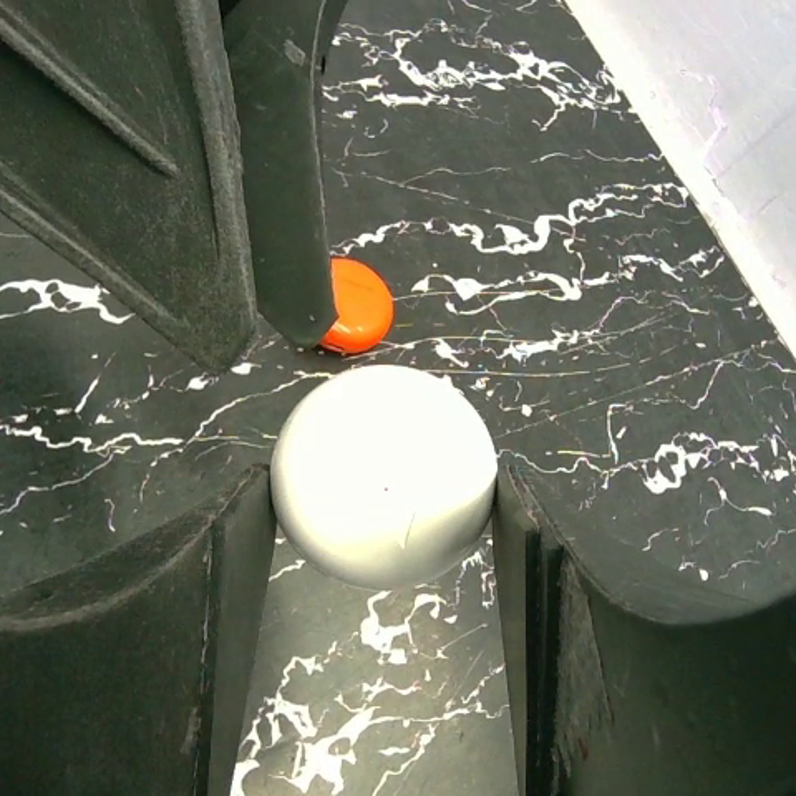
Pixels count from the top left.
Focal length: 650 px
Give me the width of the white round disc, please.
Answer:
roughly 0.047m
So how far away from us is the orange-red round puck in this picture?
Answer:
I'd say 0.320m.
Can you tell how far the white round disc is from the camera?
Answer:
It's 0.133m away.
